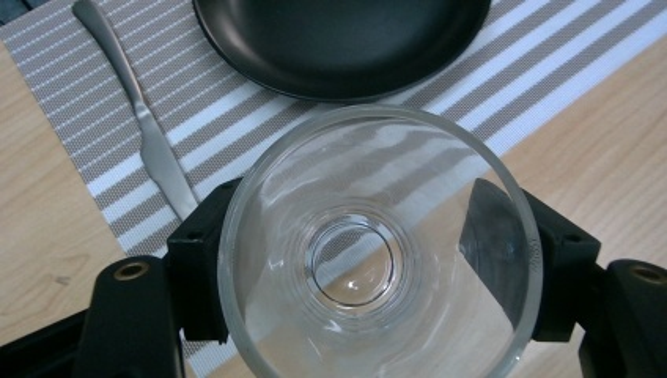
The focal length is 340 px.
which of pixel (592, 311) and pixel (70, 194) does the camera see from farther away
Answer:
pixel (70, 194)
How far is pixel (510, 66) from where the picture was taken in inches?
Answer:
9.6 inches
Let me check the distance from pixel (70, 194) to pixel (62, 180). Report lengths in inches.
Answer:
0.5 inches
Distance of pixel (62, 180) from the lens in inches?
Answer:
9.2 inches
Give the depth of pixel (156, 300) relative to the camera. Report lengths in inches.
Answer:
2.4 inches
Find the distance between pixel (71, 129) and the camera. Report lengths in inches.
Answer:
9.5 inches
What's the distance to pixel (534, 70) from the camera position in inches?
Answer:
9.6 inches
Please compute the straight-line distance between pixel (534, 70) and pixel (592, 311). Report lengths in inches.
Answer:
8.8 inches
